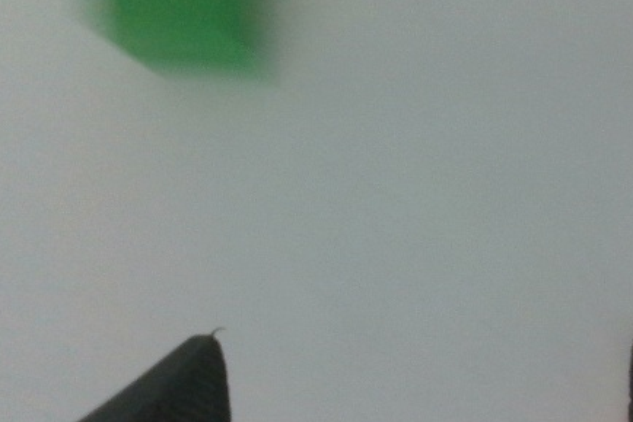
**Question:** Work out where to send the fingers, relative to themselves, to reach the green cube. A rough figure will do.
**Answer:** left 89 mm, then up 50 mm, then forward 159 mm

